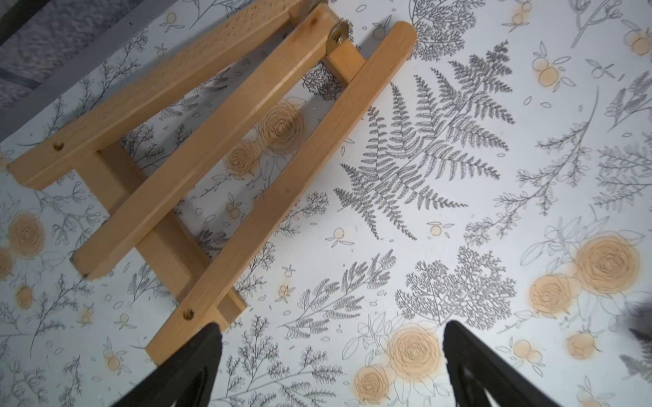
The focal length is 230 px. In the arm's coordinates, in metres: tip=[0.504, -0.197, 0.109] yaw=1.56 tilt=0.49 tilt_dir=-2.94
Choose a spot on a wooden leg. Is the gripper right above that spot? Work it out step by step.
Wooden leg: pixel (209, 290)
Going straight down, the gripper lands at: (341, 270)
Offset right in the picture ≈ -0.089 m
Offset up in the picture ≈ -0.005 m
Picture right, in the arm's axes = (cos(yaw), sin(yaw)) = (cos(1.56), sin(1.56)) = (0.011, 1.000)
Picture up, in the arm's axes = (-sin(yaw), cos(yaw)) = (-1.000, 0.011)
Move = offset right · picture right + offset up · picture up = -0.089 · (0.011, 1.000) + (-0.005) · (-1.000, 0.011) = (0.004, -0.089) m
New position = tip + move = (0.504, -0.197) + (0.004, -0.089) = (0.508, -0.286) m
Distance to move = √(0.004² + (-0.089)²) = 0.089 m
Lined up (within 0.02 m)? 0.089 ≥ 0.02, so no
